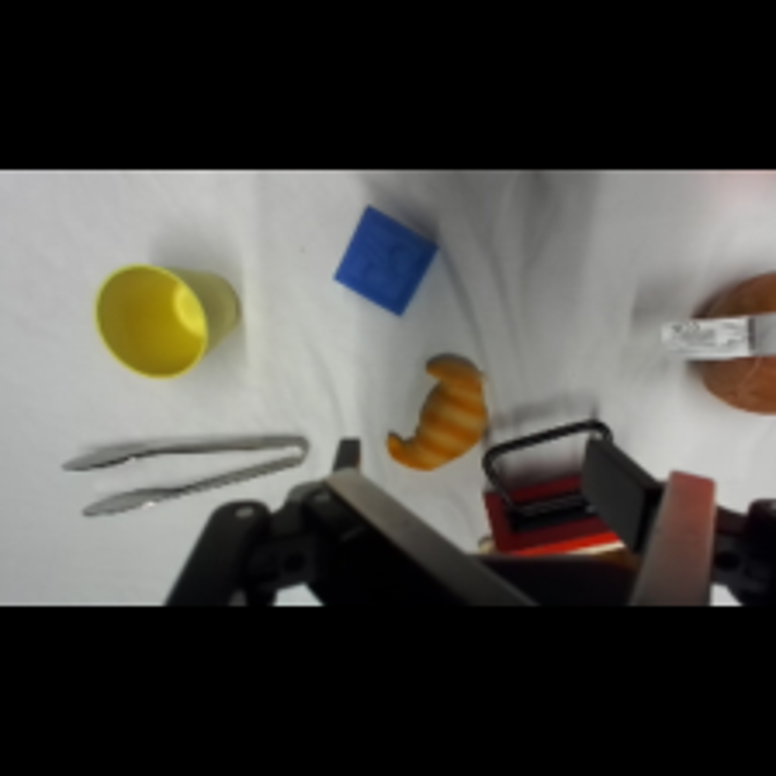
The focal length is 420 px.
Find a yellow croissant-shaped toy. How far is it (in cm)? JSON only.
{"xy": [455, 417], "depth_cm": 35.3}
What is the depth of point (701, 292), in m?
0.333
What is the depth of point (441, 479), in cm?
40.1
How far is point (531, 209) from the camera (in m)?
0.323
